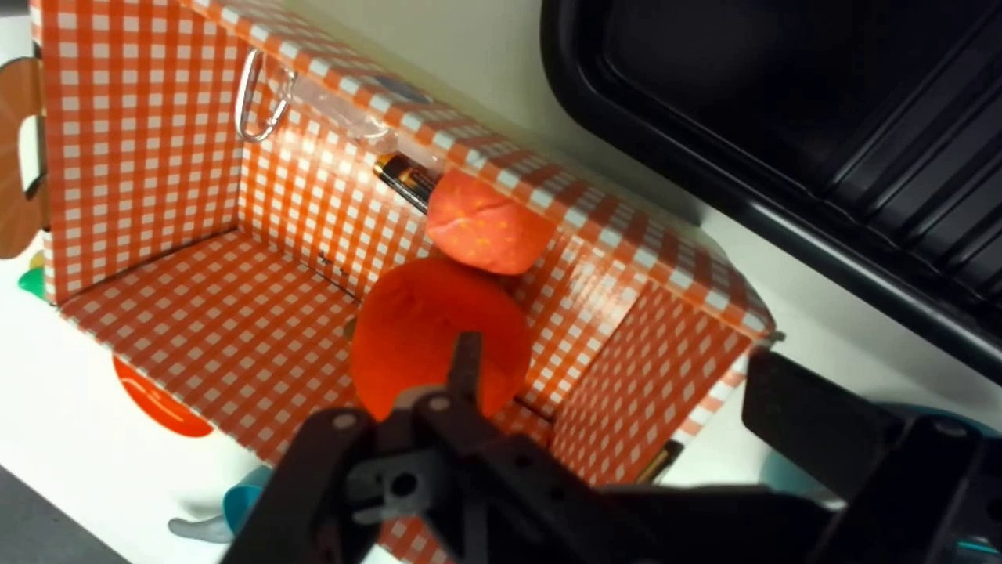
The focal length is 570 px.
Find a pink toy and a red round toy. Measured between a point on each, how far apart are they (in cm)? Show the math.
Pink toy: pixel (489, 223), depth ~ 21.6 cm
Red round toy: pixel (439, 329), depth ~ 23.4 cm
Offset across the image ~ 4.6 cm
Depth offset = 23.4 - 21.6 = 1.8 cm
Distance = sqrt(offset across the image**2 + depth offset**2) = sqrt(4.6**2 + 1.8**2) = 4.9 cm
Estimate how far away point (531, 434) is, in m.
0.300
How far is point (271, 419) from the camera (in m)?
0.260
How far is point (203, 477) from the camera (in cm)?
48.9
